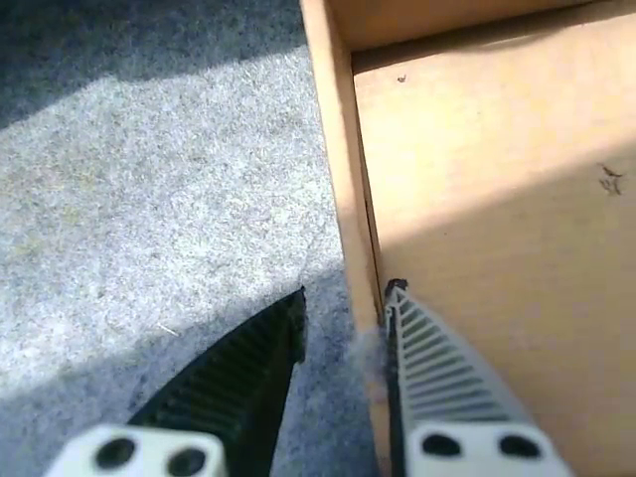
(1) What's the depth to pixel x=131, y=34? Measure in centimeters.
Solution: 16.2 centimeters
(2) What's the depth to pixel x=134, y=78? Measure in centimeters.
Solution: 16.2 centimeters
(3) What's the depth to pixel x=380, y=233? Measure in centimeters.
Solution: 14.6 centimeters
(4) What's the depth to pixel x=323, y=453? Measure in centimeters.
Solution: 15.0 centimeters
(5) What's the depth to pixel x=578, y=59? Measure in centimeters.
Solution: 13.9 centimeters
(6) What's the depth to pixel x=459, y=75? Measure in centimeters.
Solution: 14.4 centimeters
